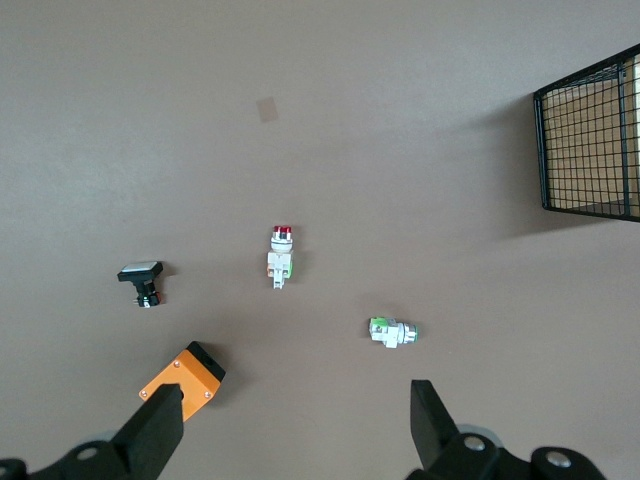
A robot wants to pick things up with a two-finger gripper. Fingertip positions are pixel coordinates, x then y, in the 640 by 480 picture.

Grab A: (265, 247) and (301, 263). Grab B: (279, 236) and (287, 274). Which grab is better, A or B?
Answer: A

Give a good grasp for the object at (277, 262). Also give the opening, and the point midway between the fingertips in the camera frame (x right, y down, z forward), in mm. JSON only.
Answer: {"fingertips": [[264, 254], [299, 256]], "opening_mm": 48, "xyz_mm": [-56, 15, 533]}

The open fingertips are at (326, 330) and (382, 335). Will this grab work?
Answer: No

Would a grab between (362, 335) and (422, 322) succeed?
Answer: Yes

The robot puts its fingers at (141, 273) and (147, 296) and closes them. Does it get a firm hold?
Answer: No

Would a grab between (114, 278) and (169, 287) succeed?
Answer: Yes

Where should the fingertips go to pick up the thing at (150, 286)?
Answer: [[145, 308], [153, 257]]

